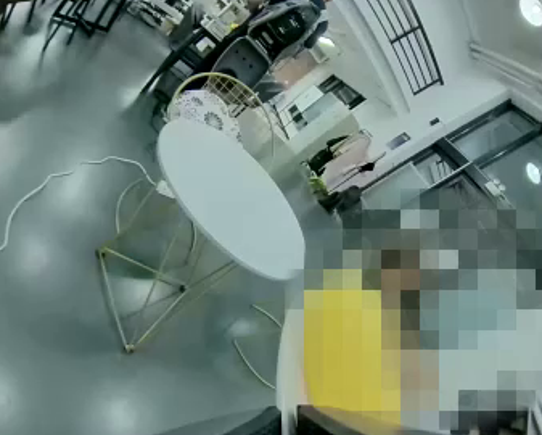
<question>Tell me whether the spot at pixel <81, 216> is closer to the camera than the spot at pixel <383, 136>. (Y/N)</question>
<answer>Y</answer>
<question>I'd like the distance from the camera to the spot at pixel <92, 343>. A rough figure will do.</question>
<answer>25 inches</answer>
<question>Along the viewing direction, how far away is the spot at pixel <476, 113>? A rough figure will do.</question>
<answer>166 inches</answer>
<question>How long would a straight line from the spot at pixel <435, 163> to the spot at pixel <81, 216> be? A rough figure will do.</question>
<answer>225 inches</answer>
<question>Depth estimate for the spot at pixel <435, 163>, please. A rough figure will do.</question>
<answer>183 inches</answer>
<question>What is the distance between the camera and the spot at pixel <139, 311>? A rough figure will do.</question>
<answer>33 inches</answer>
